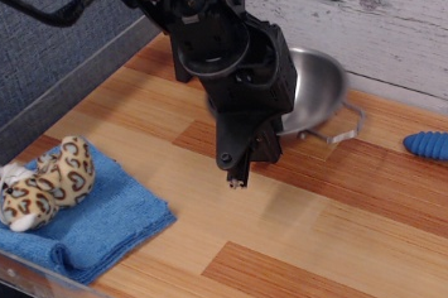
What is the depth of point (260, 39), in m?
0.410
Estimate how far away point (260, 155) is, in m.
0.495
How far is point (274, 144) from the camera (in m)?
0.483
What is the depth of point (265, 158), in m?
0.498
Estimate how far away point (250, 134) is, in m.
0.437
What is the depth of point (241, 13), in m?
0.395
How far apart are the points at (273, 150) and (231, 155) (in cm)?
5.1
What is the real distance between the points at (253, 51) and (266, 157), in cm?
8.9
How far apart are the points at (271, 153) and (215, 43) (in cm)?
10.0
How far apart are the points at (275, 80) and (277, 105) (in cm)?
2.5
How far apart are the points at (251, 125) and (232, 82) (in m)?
0.030
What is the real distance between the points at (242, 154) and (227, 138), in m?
0.018
